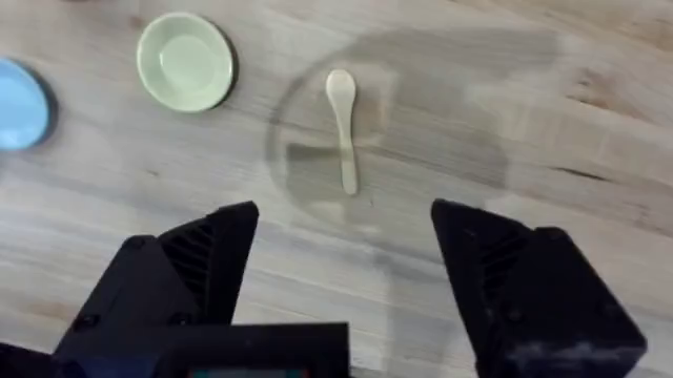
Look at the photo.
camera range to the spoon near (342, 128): 33.7 centimetres
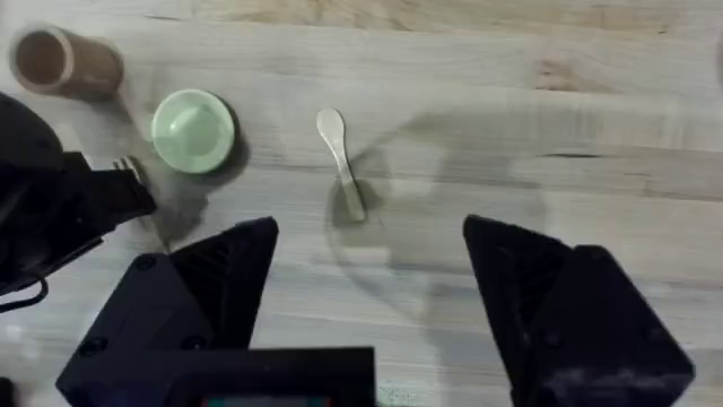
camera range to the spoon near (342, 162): 39.6 centimetres
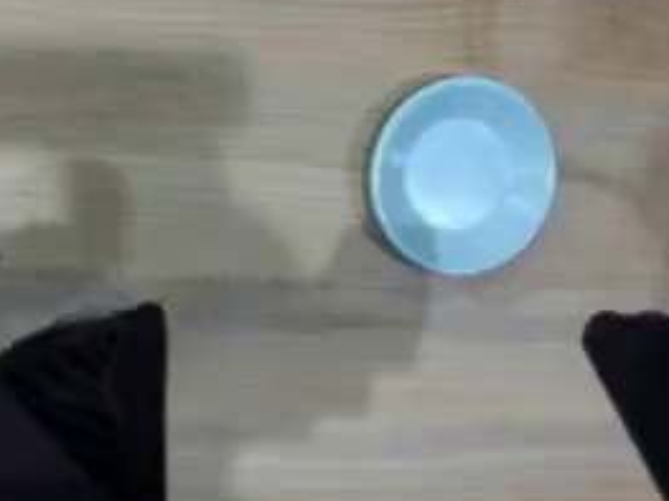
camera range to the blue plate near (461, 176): 39.2 centimetres
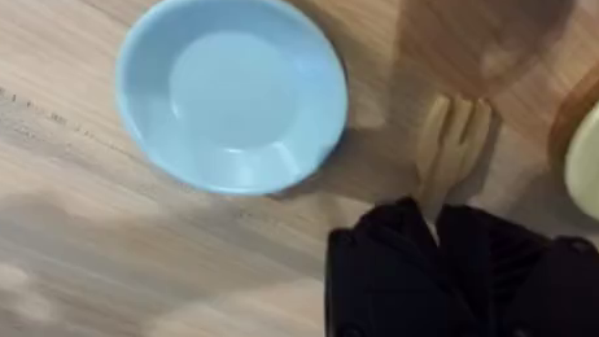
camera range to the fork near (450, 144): 18.5 centimetres
